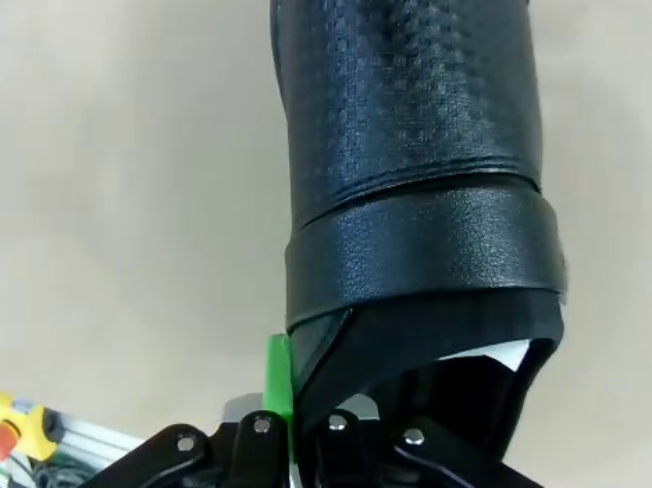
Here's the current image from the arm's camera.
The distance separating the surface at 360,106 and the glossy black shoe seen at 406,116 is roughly 11 mm.
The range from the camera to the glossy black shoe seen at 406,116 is 107 mm.
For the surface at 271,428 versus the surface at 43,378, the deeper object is the surface at 43,378.
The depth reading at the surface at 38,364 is 317 mm.
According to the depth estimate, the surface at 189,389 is 300 mm from the camera.
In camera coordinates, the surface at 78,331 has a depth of 298 mm.
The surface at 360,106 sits 111 mm from the camera.
